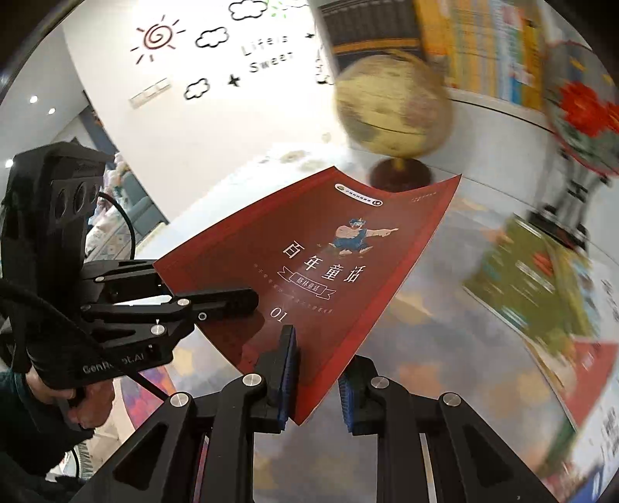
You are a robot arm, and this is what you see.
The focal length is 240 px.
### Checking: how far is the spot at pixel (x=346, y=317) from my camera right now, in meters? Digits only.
0.121

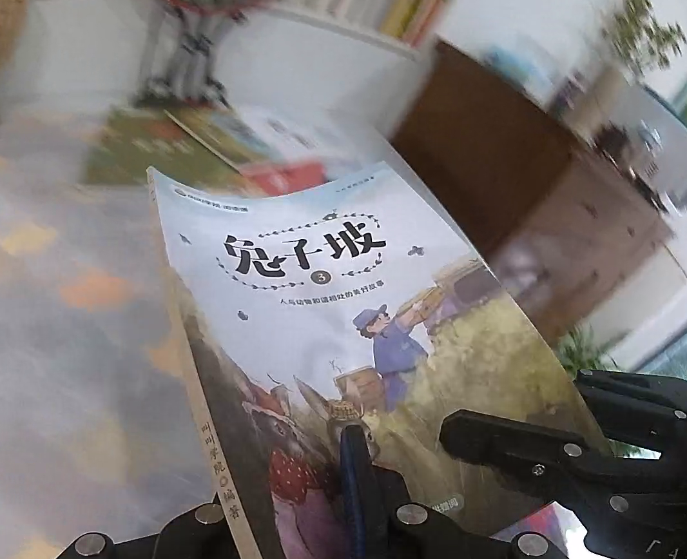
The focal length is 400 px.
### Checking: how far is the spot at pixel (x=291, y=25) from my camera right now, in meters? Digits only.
0.553

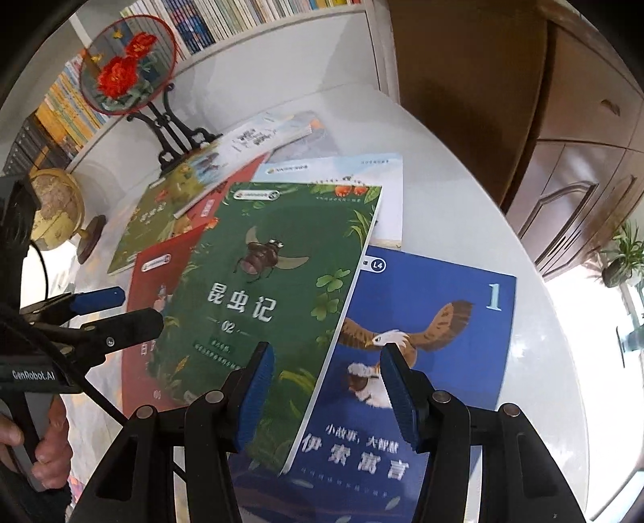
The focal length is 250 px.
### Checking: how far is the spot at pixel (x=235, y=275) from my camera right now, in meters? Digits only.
0.193

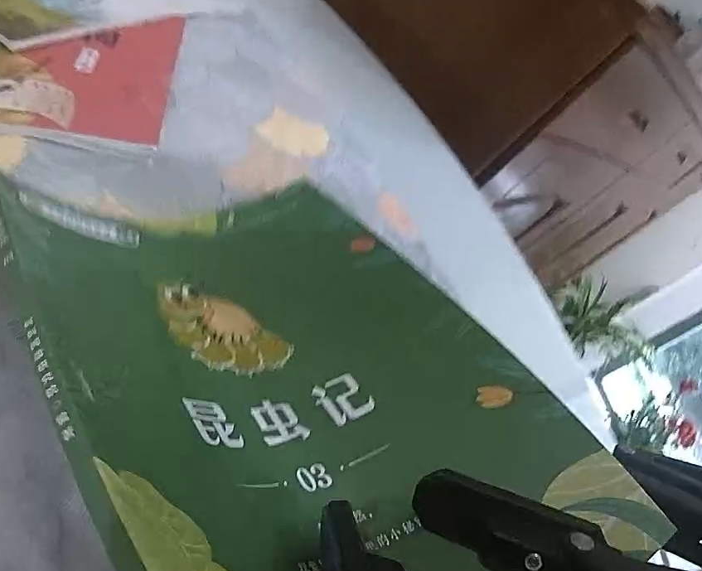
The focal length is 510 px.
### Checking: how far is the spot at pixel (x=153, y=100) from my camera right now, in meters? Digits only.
0.266

